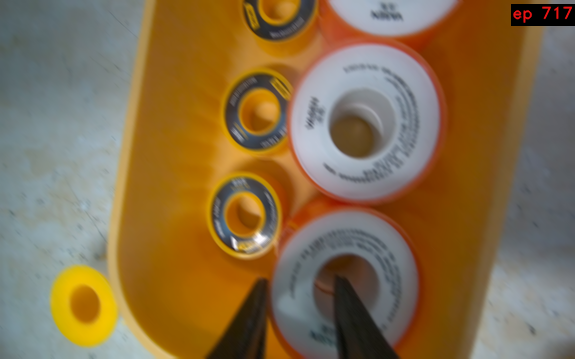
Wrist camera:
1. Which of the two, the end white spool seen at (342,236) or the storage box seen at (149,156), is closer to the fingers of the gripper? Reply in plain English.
Go with the end white spool.
